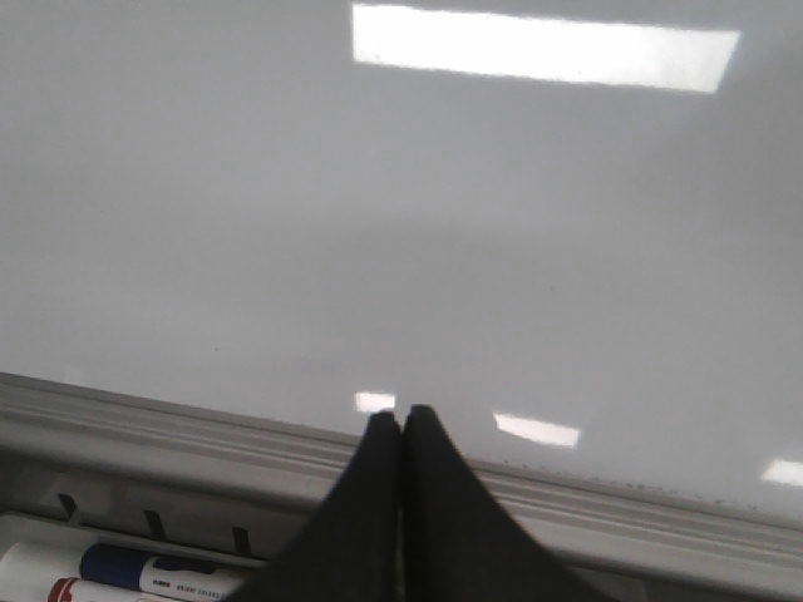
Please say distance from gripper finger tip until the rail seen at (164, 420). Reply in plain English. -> The gap between the jaw tips and the rail seen at (164, 420) is about 0.162 m.
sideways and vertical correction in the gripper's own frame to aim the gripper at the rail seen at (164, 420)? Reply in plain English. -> To line the gripper up with the rail seen at (164, 420) in its own frame, it should move 0.095 m left and 0.065 m down.
